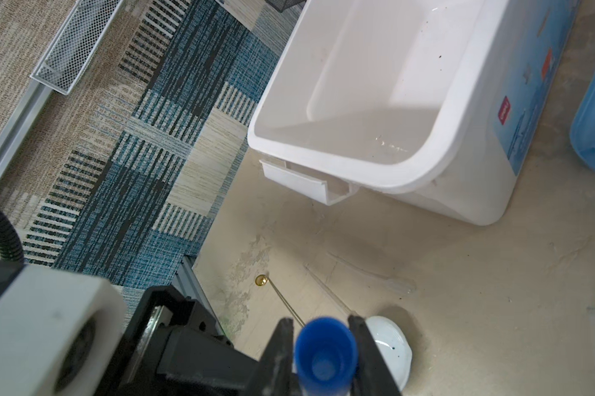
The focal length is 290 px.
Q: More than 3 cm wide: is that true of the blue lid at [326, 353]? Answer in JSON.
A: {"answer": false}
